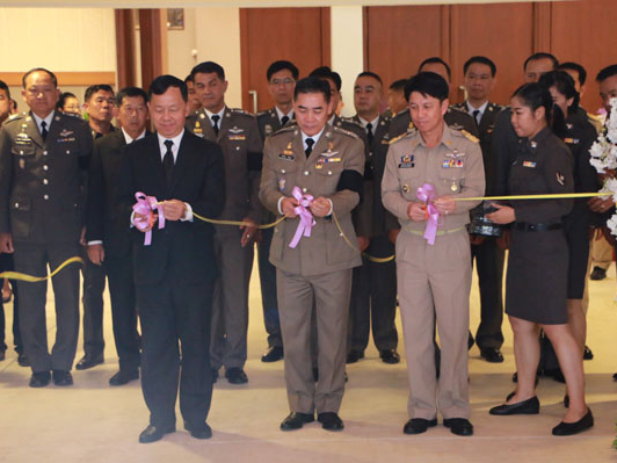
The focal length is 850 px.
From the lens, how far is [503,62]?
972 centimetres

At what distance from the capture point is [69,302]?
520cm

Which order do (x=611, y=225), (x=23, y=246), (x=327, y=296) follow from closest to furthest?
(x=611, y=225)
(x=327, y=296)
(x=23, y=246)

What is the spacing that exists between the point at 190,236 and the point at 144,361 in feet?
2.20

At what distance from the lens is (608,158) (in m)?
3.85

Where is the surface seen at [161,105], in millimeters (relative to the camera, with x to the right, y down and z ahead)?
(-706, -608, 4099)

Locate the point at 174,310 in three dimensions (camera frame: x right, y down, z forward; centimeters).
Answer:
(-66, 39, 422)

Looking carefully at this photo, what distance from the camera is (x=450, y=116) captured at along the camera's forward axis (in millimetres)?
5327

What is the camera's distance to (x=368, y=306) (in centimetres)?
571

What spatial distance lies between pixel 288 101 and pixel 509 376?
227 cm

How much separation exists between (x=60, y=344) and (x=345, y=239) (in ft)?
6.58

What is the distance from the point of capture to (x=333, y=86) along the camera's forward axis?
225 inches

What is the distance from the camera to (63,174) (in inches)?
201

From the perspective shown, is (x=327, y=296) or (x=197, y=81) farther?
(x=197, y=81)

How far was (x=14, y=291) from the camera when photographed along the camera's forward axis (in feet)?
18.0

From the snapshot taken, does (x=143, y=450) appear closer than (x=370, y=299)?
Yes

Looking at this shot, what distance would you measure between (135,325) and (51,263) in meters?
0.63

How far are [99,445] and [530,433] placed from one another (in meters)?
2.13

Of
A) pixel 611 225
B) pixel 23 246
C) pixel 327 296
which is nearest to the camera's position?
pixel 611 225

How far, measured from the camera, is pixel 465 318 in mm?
4257

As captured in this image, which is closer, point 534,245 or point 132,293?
point 534,245

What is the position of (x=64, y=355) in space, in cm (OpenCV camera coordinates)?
(-149, 76, 520)

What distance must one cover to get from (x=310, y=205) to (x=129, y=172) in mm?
908
